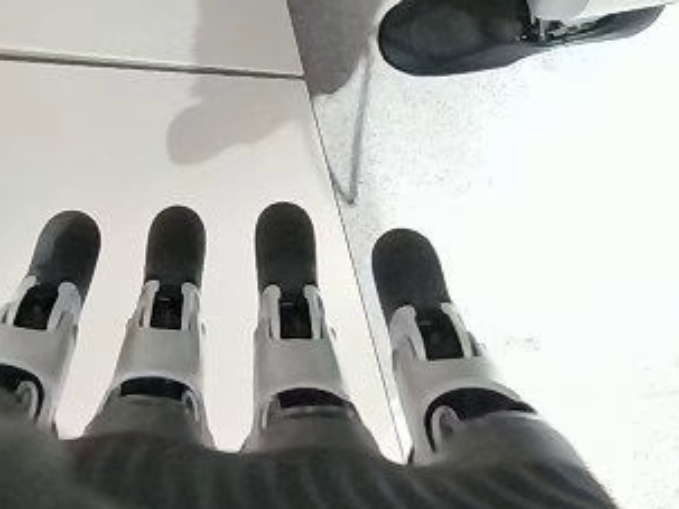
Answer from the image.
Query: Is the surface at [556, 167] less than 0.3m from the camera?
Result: No
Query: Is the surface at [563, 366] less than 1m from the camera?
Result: Yes
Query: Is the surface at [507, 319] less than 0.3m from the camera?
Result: No
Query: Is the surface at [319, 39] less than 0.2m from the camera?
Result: No
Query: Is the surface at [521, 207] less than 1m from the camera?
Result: Yes
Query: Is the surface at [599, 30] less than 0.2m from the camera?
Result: No
